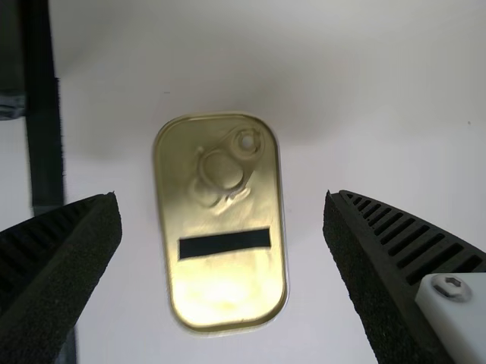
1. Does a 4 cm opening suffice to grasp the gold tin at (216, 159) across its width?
No
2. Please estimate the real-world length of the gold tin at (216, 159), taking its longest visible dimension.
Roughly 13.2 cm
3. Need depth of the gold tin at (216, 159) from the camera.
Roughly 17.5 cm
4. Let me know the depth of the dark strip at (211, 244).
Roughly 17.8 cm
